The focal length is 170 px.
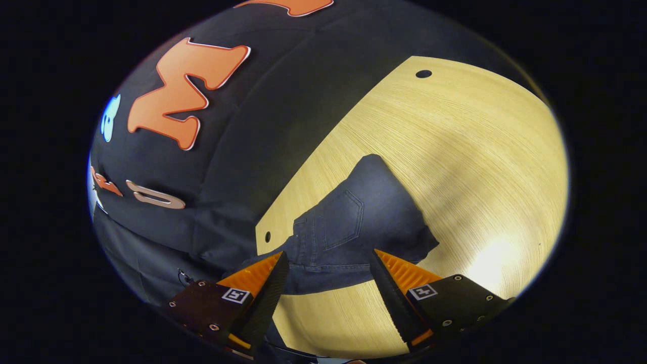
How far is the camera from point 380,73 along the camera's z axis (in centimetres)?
41.0

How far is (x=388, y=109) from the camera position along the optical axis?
36.3 centimetres

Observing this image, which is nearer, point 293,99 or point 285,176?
point 293,99

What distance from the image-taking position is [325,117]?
1.570ft

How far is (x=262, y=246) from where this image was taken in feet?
2.00

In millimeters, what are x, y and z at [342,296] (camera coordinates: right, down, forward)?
(38, 259, 263)

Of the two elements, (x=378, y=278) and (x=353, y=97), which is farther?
(x=353, y=97)

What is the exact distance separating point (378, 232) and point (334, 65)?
496mm

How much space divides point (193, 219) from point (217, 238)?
0.611ft

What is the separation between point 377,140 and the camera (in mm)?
359

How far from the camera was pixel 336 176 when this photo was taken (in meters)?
0.43

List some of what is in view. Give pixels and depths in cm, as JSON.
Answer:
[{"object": "jeans", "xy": [349, 222], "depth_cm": 27.7}]

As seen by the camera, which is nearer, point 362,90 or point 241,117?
point 241,117

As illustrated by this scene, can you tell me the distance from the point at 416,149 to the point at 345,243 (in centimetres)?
24.2

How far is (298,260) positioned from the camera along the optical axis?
0.35 metres

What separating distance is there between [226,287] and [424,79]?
574 millimetres

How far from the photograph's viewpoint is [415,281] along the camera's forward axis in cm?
7.7

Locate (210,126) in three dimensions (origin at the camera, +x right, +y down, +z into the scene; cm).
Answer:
(-30.6, -18.3, 32.8)
